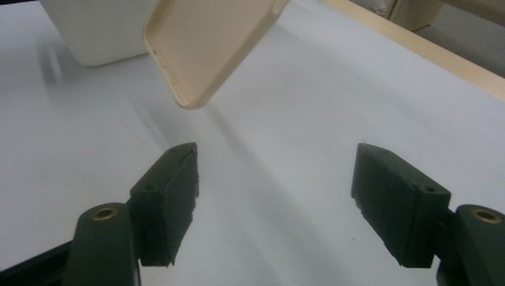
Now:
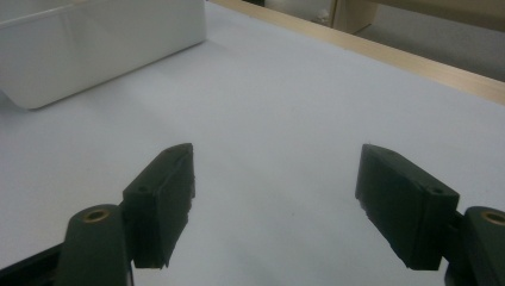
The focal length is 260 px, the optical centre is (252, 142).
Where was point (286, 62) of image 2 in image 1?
[356, 61]
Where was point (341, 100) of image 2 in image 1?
[415, 117]
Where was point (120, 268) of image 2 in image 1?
on the gripper
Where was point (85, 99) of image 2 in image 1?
[141, 64]
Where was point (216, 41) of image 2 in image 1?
[281, 22]
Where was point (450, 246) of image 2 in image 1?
on the gripper
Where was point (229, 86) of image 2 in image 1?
[292, 77]
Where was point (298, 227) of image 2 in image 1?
[358, 255]
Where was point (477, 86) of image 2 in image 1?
out of view
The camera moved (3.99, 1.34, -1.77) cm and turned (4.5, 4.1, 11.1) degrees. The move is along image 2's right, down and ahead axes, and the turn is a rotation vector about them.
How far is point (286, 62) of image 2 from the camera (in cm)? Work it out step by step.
Same point in image 1: (356, 61)
Lens distortion: small
Without the rotation = (356, 61) rotated by (-4.5, -4.1, -11.1) degrees = (318, 69)
Disparity in x = 318 − 286 = 32 px
Pixels from centre = 318 − 252 = 66 px
Depth = (focal length × move right − pixels from centre × move ahead) ÷ disparity = (260 × 3.99 − 66 × (-1.77)) ÷ 32 = (1037.4 − (-116.82)) ÷ 32 = 1154.22 ÷ 32 = 36.1 cm
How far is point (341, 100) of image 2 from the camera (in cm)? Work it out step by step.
Same point in image 1: (415, 117)
Lens distortion: small
Without the rotation = (415, 117) rotated by (-4.5, -4.1, -11.1) degrees = (384, 110)
Disparity in x = 384 − 341 = 43 px
Pixels from centre = 384 − 252 = 132 px
Depth = (focal length × move right − pixels from centre × move ahead) ÷ disparity = (260 × 3.99 − 132 × (-1.77)) ÷ 43 = (1037.4 − (-233.64)) ÷ 43 = 1271.04 ÷ 43 = 29.6 cm
